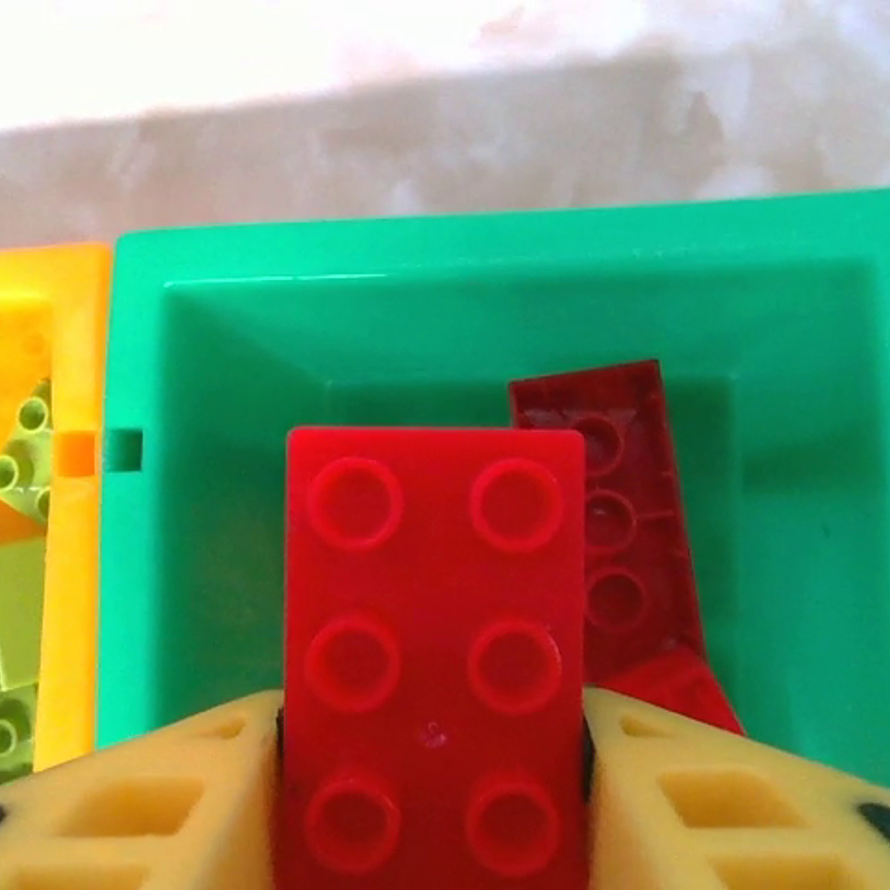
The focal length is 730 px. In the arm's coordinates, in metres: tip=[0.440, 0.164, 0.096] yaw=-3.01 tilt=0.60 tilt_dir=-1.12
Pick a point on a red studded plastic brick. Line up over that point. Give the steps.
Red studded plastic brick: at (432, 612)
Spot straight below the gripper: (433, 728)
Offset right in the image ≈ 0.004 m
Offset up in the image ≈ 0.017 m
Image right, in the arm's axes = (cos(yaw), sin(yaw)) = (cos(-3.01), sin(-3.01)) = (-0.991, -0.131)
Image up, in the arm's axes = (-sin(yaw), cos(yaw)) = (0.131, -0.991)
Move = offset right × image right + offset up × image up = 0.004 × (-0.991, -0.131) + 0.017 × (0.131, -0.991) = (-0.002, -0.017) m
Target = tip + move = (0.440, 0.164) + (-0.002, -0.017) = (0.438, 0.147) m
Length of the move = √((-0.002)² + (-0.017)²) = 0.017 m
Lined up already (within 0.02 m)? 0.017 < 0.02, so yes
